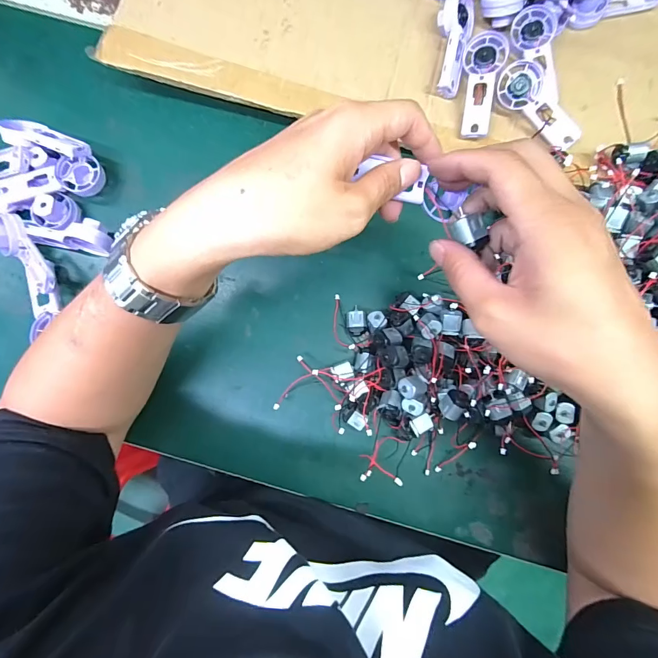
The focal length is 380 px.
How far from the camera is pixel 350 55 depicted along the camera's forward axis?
1.251 feet

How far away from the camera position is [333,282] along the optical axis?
0.389m

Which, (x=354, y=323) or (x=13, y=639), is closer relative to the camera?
(x=13, y=639)

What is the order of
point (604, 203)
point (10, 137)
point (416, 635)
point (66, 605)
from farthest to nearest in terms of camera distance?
point (10, 137) > point (604, 203) > point (416, 635) > point (66, 605)

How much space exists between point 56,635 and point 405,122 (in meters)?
0.307

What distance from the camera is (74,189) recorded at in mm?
376

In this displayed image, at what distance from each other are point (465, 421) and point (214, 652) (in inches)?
9.95

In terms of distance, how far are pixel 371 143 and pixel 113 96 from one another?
0.347 m

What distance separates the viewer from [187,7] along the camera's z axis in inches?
14.89

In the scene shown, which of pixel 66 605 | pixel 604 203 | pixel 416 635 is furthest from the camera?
pixel 604 203

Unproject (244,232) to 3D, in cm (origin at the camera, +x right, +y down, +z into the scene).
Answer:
(-4.2, -4.7, 18.9)

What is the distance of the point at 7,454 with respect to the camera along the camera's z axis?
0.784 ft

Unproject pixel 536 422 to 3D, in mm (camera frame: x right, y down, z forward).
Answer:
(188, 85, 349)

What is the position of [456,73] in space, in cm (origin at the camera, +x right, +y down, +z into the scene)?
(12.2, -24.6, 36.9)

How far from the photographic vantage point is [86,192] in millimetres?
377

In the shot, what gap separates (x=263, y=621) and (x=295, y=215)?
212 millimetres

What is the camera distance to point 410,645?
218mm

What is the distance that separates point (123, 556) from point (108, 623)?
0.054m

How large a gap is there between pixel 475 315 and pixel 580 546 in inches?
9.01

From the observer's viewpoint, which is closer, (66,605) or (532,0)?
(66,605)

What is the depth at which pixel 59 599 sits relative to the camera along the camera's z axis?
19.6 cm

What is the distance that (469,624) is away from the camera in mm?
240

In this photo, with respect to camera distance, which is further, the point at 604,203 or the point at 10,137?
the point at 10,137
